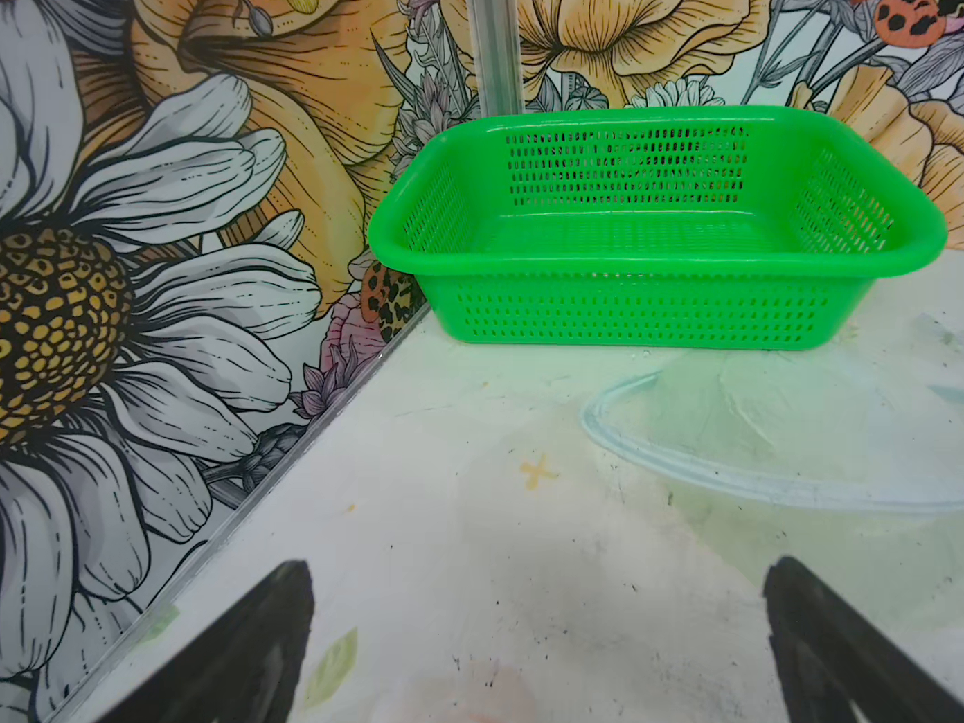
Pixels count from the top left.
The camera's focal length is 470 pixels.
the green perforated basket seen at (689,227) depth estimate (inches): 19.4
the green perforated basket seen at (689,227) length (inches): 14.3
